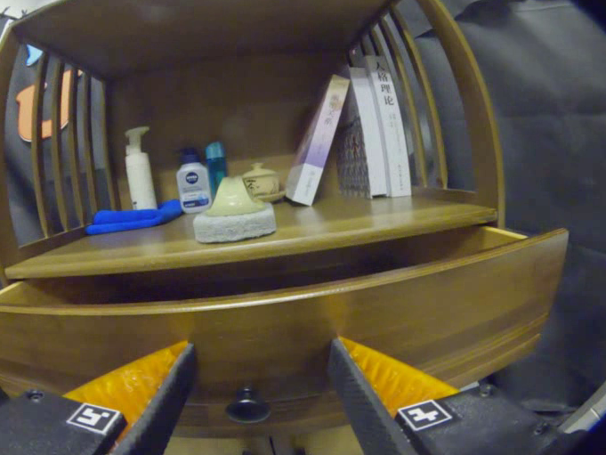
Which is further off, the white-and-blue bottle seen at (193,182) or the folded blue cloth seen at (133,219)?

the white-and-blue bottle

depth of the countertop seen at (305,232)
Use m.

0.242 m

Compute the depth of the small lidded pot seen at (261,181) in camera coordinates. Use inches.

18.6 in

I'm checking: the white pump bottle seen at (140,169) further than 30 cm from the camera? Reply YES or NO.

YES

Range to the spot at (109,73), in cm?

39.7 cm

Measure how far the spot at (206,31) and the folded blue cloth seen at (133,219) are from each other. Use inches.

15.4 in

